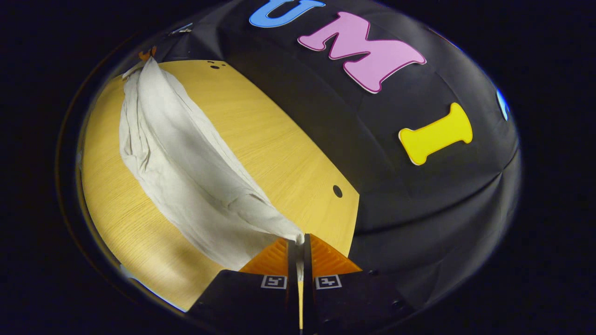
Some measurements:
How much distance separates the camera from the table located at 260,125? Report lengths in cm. 47.0
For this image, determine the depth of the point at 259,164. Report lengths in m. 0.370
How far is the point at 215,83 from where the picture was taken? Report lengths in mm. 438
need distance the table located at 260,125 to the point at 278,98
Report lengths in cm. 18.9
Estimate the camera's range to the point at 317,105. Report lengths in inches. 19.4
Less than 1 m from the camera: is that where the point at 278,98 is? yes
